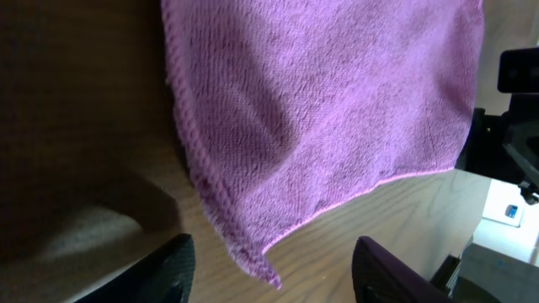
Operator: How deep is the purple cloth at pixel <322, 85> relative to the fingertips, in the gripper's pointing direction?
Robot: About 6.1 centimetres
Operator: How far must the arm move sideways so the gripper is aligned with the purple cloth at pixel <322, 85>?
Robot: Right: 2.5 centimetres
